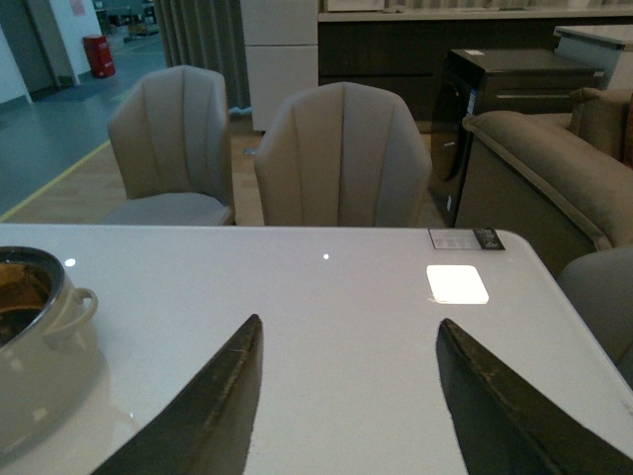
Estimate how much forward motion is left before the fingertips draw level with the pot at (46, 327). [millimetres] No need to be exact. Digits only.
=> 227
Which way should the end effector shift to line up with the pot, left or right?
=> left
